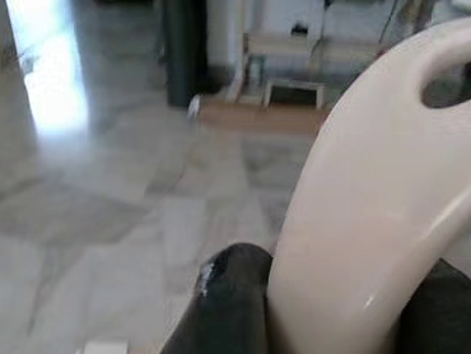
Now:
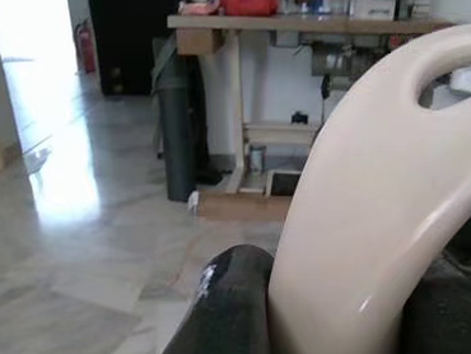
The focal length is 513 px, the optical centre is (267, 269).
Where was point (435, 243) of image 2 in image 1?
on the gripper
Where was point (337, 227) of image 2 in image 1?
moved
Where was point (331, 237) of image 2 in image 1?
moved
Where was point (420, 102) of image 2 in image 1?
on the gripper
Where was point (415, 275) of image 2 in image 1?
on the gripper
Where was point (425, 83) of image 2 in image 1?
on the gripper
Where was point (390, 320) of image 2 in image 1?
on the gripper
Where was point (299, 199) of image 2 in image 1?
on the gripper
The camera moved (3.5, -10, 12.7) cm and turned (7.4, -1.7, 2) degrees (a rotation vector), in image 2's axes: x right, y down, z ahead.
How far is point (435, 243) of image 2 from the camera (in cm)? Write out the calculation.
Match in image 1: it moves with the camera, so can't triangulate
Depth ≈ 6.3 cm
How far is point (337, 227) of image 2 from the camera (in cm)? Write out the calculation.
Match in image 1: it moved, so can't triangulate
Depth ≈ 6.9 cm
